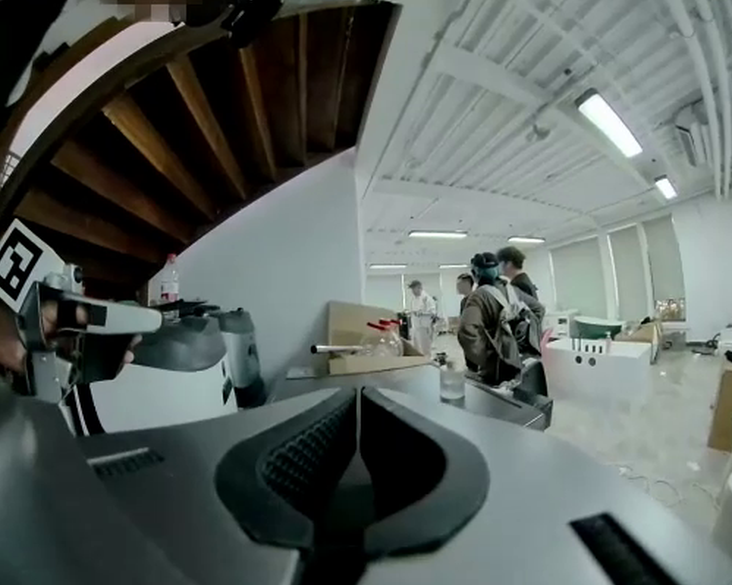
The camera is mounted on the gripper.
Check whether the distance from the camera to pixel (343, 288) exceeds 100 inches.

Nope

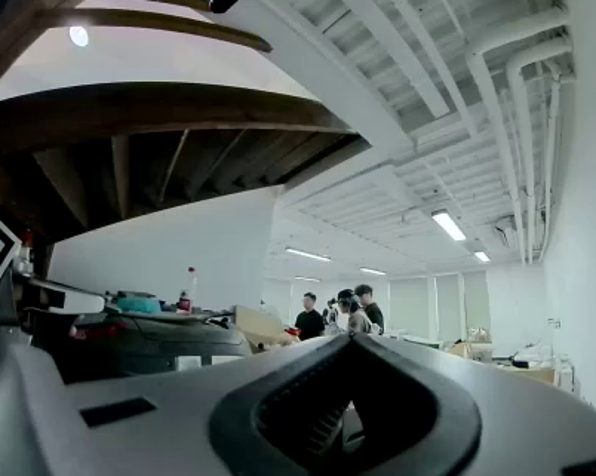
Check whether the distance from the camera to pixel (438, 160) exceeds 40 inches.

Yep

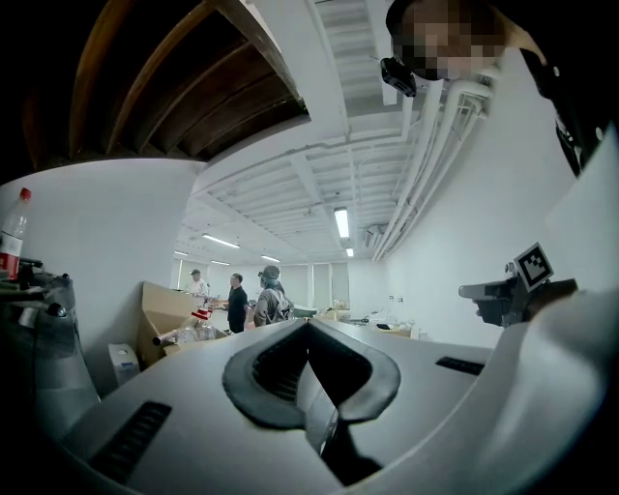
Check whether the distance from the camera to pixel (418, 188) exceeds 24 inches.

Yep

